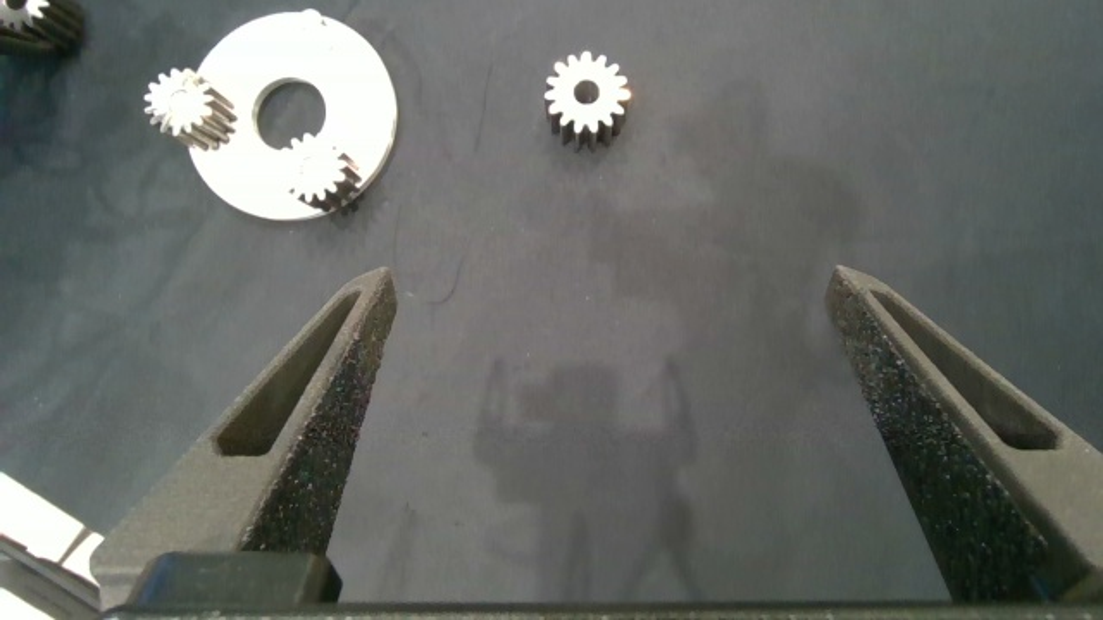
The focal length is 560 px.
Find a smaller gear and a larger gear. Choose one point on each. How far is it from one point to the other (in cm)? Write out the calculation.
Smaller gear: at (190, 109), depth: about 33.4 cm
Larger gear: at (588, 95), depth: about 34.3 cm
Gap across the image: about 24.0 cm
Depth gap = 34.3 - 33.4 = 0.9 cm
Straight-line distance = sqrt(gap across the image^2 + depth gap^2) = sqrt(24.0^2 + 0.9^2) = 24.0 cm
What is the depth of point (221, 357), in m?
0.36
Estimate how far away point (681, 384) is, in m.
0.35
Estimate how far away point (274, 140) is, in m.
0.36
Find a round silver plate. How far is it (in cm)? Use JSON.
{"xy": [293, 45], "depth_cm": 36.1}
